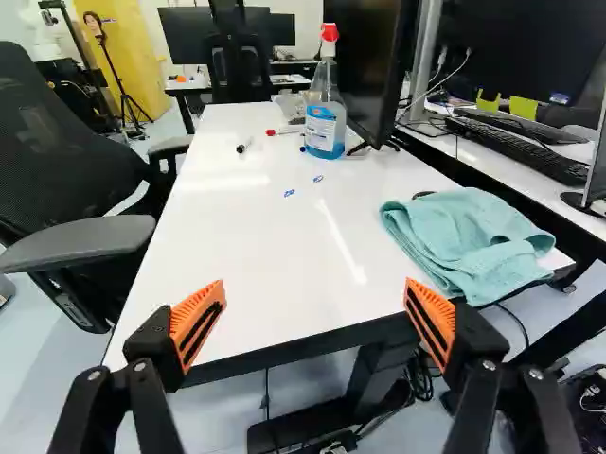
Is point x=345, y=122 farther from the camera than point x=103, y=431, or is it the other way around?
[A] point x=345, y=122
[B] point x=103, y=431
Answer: A
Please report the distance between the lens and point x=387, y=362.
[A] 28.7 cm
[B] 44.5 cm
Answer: B
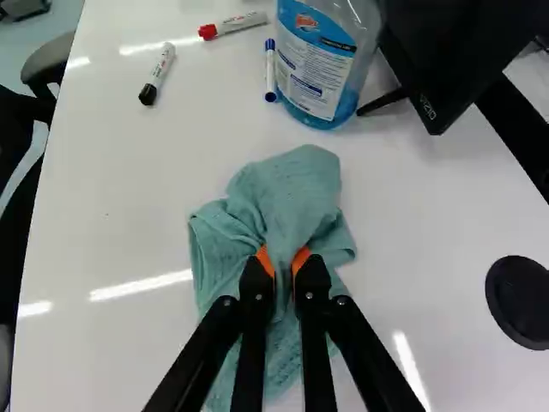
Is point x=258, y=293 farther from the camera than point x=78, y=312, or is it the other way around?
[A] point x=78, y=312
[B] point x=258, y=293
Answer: A
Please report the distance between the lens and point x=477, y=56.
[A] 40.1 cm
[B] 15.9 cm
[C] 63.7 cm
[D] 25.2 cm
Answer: B
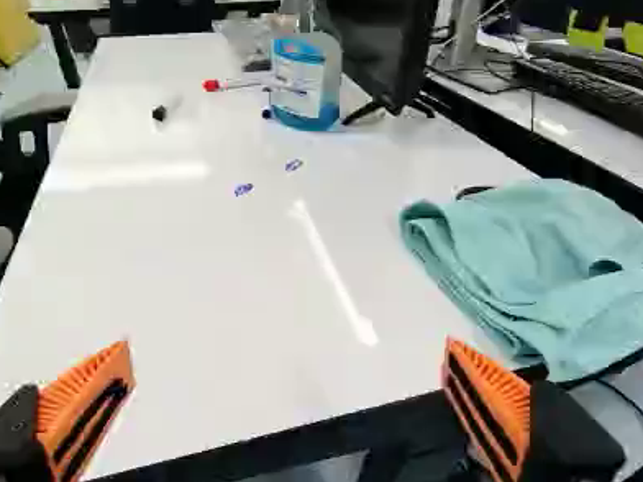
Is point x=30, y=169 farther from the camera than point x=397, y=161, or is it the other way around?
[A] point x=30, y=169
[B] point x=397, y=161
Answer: A
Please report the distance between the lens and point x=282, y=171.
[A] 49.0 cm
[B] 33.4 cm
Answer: A
